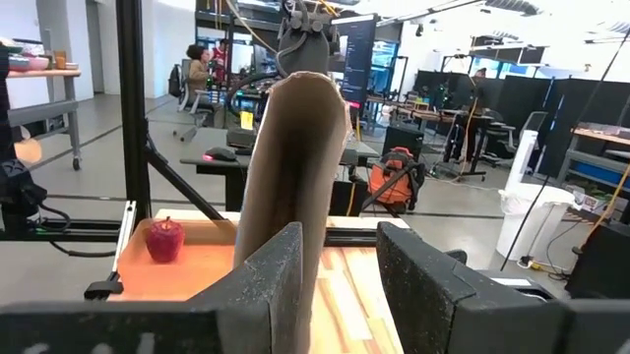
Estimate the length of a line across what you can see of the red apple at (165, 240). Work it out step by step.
Physical size ≈ 7.2 cm
Endpoints: (149, 232), (180, 248)
Size in pixels = √((180 - 149)² + (248 - 232)²) = 35 px
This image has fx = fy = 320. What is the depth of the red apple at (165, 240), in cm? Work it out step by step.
Distance from the camera = focal length × physical size / size in pixels = 320 × 7.2 / 35 = 65.8 cm
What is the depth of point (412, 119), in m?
5.200
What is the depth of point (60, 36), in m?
4.605
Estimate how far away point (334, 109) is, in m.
0.190
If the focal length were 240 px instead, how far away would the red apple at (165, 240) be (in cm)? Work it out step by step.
Distance from the camera = focal length × physical size / size in pixels = 240 × 7.2 / 35 = 49.4 cm
